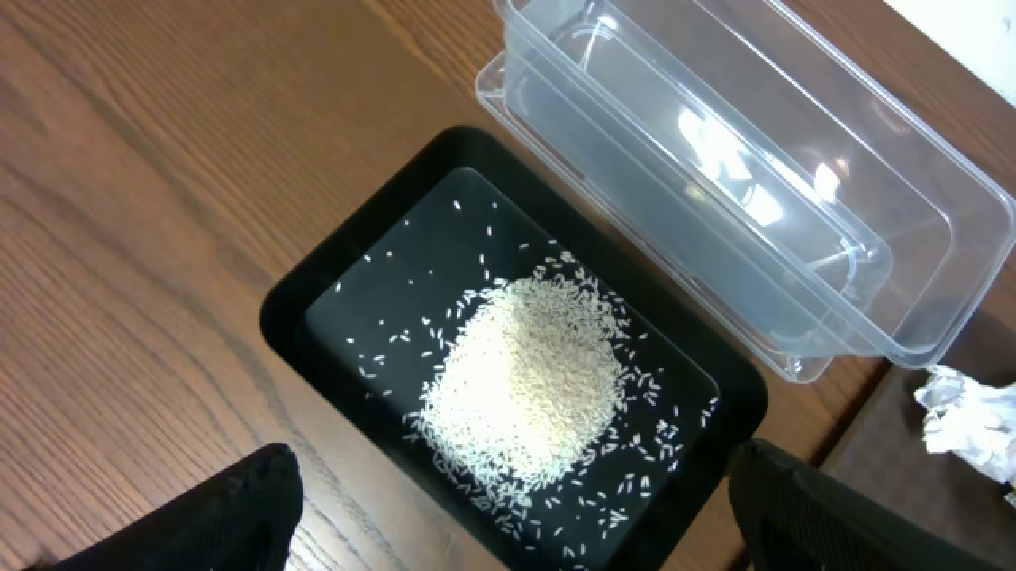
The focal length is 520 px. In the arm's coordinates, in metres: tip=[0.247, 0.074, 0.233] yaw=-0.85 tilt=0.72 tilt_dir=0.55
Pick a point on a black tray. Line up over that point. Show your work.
Black tray: at (400, 287)
Where the gripper would land: (452, 432)
Error right in the image ≈ -0.038 m
Error up in the image ≈ 0.093 m
Image right, in the arm's axes = (cos(yaw), sin(yaw)) = (cos(-0.85), sin(-0.85)) = (0.660, -0.751)
Image up, in the arm's axes = (-sin(yaw), cos(yaw)) = (0.751, 0.660)
Move = error right × image right + error up × image up = -0.038 × (0.660, -0.751) + 0.093 × (0.751, 0.660) = (0.045, 0.090) m
Goal = tip + move = (0.247, 0.074) + (0.045, 0.090) = (0.292, 0.164) m
Length of the move = √(0.045² + 0.090²) = 0.101 m
Lined up already (within 0.02 m)? 0.101 ≥ 0.02, so no
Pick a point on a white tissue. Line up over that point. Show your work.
White tissue: at (972, 410)
Where the gripper would land: (452, 432)
Error right in the image ≈ 0.348 m
Error up in the image ≈ 0.018 m
Image right, in the arm's axes = (cos(yaw), sin(yaw)) = (cos(-0.85), sin(-0.85)) = (0.660, -0.751)
Image up, in the arm's axes = (-sin(yaw), cos(yaw)) = (0.751, 0.660)
Move = error right × image right + error up × image up = 0.348 × (0.660, -0.751) + 0.018 × (0.751, 0.660) = (0.243, -0.249) m
Goal = tip + move = (0.247, 0.074) + (0.243, -0.249) = (0.490, -0.175) m
Length of the move = √(0.243² + (-0.249)²) = 0.348 m
Lined up already (within 0.02 m)? 0.348 ≥ 0.02, so no
